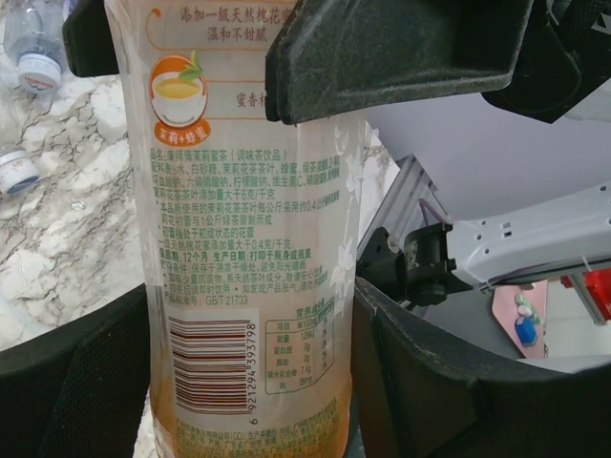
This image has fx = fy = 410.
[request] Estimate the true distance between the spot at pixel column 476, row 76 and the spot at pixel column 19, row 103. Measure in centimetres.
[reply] 38.1 centimetres
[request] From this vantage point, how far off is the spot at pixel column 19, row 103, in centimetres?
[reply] 34.1 centimetres
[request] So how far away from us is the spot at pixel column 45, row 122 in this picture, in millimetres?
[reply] 352 millimetres
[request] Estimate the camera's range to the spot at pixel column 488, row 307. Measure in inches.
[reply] 33.6 inches
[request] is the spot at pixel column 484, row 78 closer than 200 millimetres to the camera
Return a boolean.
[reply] True
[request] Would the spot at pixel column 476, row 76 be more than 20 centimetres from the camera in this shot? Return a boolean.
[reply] False
